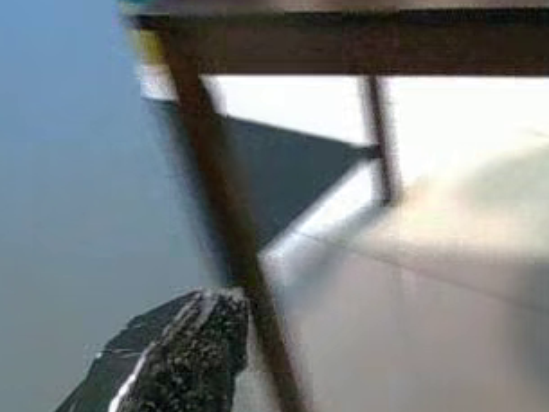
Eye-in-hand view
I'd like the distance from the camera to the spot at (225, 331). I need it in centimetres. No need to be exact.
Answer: Measured from the camera, the spot at (225, 331) is 11 centimetres away.
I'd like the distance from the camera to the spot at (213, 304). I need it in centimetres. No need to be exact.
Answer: Measured from the camera, the spot at (213, 304) is 10 centimetres away.
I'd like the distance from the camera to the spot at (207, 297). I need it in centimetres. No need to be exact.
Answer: Measured from the camera, the spot at (207, 297) is 10 centimetres away.
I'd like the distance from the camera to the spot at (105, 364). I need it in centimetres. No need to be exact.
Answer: Measured from the camera, the spot at (105, 364) is 9 centimetres away.
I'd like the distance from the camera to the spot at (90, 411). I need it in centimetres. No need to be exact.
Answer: Measured from the camera, the spot at (90, 411) is 8 centimetres away.
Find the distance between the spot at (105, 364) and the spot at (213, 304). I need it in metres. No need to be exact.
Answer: Measured in 3D, the distance from the spot at (105, 364) to the spot at (213, 304) is 0.02 metres.
